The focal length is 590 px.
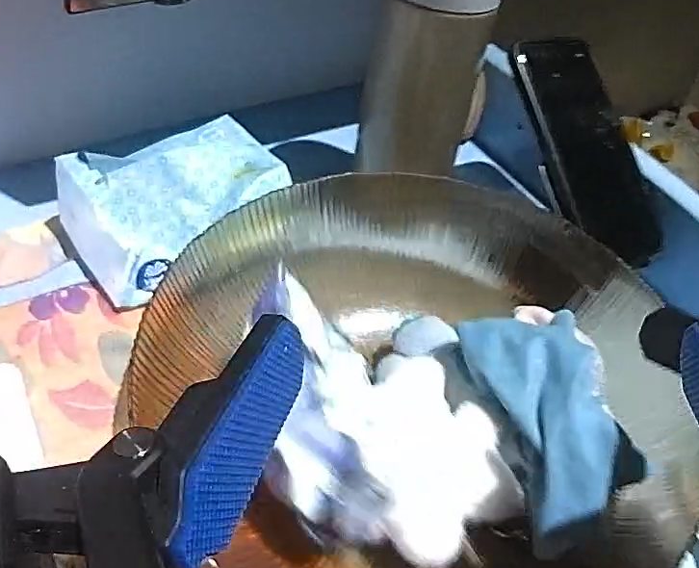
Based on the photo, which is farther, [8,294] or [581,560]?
[8,294]

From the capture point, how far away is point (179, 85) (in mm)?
437

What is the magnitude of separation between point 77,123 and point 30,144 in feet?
0.139

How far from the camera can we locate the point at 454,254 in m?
0.356

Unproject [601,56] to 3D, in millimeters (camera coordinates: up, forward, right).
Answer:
(298, 690, 329)

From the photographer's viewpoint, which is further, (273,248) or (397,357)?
(273,248)

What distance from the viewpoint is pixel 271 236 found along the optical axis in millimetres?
321

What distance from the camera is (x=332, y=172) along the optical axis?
17.69 inches

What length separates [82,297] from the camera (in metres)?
0.319

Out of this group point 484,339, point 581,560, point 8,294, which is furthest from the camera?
point 8,294

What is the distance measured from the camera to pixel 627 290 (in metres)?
0.304

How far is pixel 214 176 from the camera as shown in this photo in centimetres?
33.0

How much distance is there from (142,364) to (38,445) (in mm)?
93

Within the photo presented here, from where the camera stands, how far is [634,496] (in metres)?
0.241

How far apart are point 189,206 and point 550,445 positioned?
22.3 centimetres

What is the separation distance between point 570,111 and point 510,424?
8.13 inches

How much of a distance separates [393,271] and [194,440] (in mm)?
274

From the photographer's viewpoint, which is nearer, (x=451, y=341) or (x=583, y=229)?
(x=451, y=341)

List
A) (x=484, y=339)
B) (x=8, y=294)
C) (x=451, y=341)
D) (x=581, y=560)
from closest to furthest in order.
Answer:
1. (x=581, y=560)
2. (x=484, y=339)
3. (x=451, y=341)
4. (x=8, y=294)

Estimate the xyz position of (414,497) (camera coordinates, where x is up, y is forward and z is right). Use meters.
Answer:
(-0.089, 0.236, 0.023)

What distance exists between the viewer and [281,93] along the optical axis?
49.8 centimetres

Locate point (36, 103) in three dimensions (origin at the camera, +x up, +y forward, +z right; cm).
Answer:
(11.6, 38.0, -23.8)

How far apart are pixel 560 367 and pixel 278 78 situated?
35.1 cm
